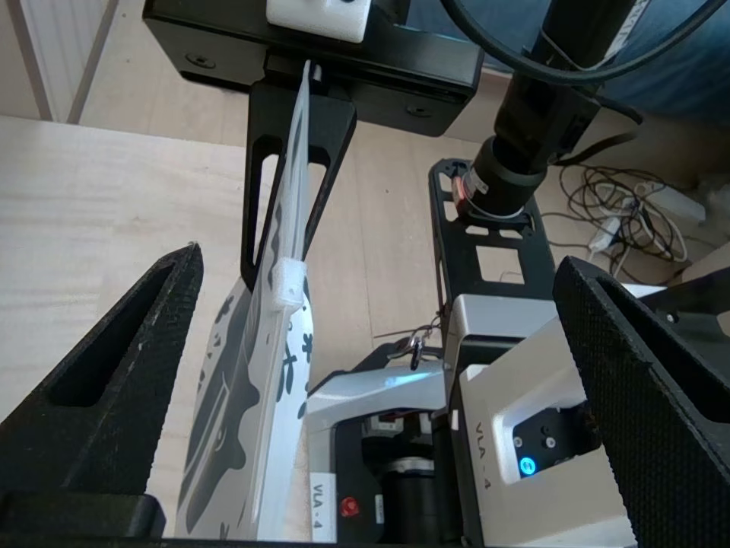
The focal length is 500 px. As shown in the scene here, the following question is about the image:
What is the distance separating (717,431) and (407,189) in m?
1.504

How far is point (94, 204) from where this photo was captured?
33.1 centimetres

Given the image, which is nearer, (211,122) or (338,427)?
(338,427)

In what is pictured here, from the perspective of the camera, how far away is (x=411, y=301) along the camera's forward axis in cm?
132.6

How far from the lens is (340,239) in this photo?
4.459 feet

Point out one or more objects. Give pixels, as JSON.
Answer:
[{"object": "small white slider", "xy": [288, 281]}]

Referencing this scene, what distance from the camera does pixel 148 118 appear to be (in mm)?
1464

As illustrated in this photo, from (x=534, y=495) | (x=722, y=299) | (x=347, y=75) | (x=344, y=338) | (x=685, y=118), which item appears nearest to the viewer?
(x=347, y=75)

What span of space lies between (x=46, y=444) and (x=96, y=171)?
0.334 metres

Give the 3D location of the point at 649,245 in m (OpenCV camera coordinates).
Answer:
(0.959, -0.096, 1.712)

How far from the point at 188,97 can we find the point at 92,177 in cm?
142.8

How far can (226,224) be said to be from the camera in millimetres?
354

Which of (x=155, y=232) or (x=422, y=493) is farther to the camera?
(x=422, y=493)

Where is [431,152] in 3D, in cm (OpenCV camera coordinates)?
(22.0, -40.6, 167.1)

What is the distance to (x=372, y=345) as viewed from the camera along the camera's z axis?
47.98 inches

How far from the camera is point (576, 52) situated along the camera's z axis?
0.432 m

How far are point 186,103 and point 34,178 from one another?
1390 mm

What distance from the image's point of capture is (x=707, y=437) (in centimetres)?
7.3
